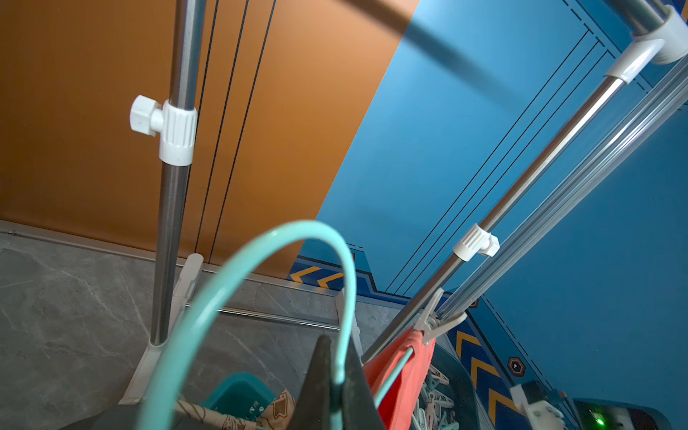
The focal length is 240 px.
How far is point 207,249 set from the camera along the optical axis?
589 mm

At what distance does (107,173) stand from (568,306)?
104.5cm

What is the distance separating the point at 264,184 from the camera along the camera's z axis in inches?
20.28

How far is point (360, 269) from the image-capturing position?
716 mm

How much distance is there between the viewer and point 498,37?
43.0 centimetres

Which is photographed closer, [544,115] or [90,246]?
[90,246]

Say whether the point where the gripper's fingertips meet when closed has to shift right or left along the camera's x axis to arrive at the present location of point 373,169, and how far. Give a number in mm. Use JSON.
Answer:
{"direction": "right", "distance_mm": 83}

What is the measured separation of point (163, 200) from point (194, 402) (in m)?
0.331

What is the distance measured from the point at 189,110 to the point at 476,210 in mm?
686

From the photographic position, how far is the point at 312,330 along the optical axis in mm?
580

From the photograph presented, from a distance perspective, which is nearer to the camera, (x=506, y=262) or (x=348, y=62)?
(x=348, y=62)

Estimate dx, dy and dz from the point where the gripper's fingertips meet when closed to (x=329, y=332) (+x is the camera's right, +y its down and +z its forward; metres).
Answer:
(-0.017, 0.231, 0.502)

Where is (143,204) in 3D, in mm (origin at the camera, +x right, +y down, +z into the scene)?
(-400, -14, 499)

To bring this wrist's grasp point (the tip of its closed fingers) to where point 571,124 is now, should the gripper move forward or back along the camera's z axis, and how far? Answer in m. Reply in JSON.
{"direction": "forward", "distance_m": 0.179}

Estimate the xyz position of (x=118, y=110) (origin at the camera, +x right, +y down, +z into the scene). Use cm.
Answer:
(-36.4, -15.8, 40.1)

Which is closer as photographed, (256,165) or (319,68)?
(319,68)

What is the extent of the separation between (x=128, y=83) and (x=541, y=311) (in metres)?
1.002

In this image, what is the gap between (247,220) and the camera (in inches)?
21.99

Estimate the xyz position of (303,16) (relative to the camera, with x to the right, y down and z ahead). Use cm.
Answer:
(-5.1, -28.1, 37.0)

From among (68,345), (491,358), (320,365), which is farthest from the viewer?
(491,358)

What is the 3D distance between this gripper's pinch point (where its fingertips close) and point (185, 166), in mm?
227

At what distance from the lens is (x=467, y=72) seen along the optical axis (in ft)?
1.496

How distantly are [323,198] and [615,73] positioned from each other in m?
0.459

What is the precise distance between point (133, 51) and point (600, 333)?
101.5cm

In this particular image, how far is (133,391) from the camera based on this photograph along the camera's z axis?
0.333 meters

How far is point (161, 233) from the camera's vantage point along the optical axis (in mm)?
271

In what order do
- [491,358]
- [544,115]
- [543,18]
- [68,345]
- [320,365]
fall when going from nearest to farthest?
[320,365]
[68,345]
[543,18]
[544,115]
[491,358]
